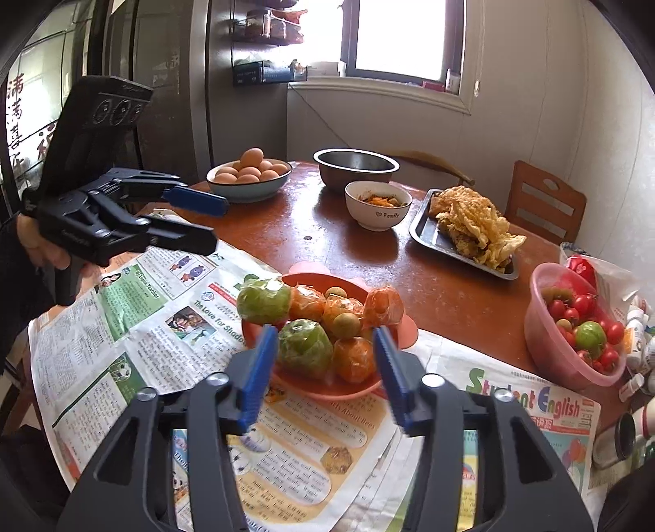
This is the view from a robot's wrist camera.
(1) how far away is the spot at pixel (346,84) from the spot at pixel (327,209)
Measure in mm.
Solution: 942 millimetres
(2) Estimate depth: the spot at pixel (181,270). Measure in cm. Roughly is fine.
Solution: 31 centimetres
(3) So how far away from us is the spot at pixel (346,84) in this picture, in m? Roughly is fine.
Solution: 0.98 metres
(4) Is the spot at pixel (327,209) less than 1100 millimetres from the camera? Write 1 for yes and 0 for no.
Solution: 1
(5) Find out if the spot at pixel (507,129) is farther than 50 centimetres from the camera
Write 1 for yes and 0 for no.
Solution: 1
